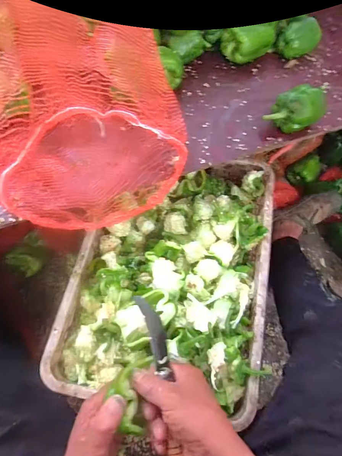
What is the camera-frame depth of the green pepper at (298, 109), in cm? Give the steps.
Edges: (263, 119), (324, 91)
Real span across the line of sight ≈ 13.3 cm
Apparent span = sqrt((324 - 263)^2 + (119 - 91)^2) = 67 px
Focal length ≈ 300 px
Depth = focal length * real span / apparent span = 300 * 13.3 / 67 = 59.6 cm
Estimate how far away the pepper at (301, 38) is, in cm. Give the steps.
Edges: (277, 38), (321, 38)
Real span across the line of sight ≈ 10.0 cm
Apparent span = 321 - 277 = 44 px
Depth = focal length * real span / apparent span = 300 * 10.0 / 44 = 68.2 cm
